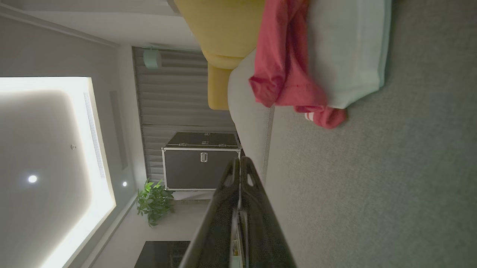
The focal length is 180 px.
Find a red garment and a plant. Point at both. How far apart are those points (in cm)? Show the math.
Red garment: at (284, 86), depth ~ 17.2 cm
Plant: at (154, 197), depth ~ 324.8 cm
Offset in the image plane ~ 179.6 cm
Depth offset = 324.8 - 17.2 = 307.6 cm
Distance = sqrt(offset in the image plane**2 + depth offset**2) = sqrt(179.6**2 + 307.6**2) = 356.2 cm
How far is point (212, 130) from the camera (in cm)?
380.5
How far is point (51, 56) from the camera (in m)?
1.938
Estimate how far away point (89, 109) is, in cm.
256.9
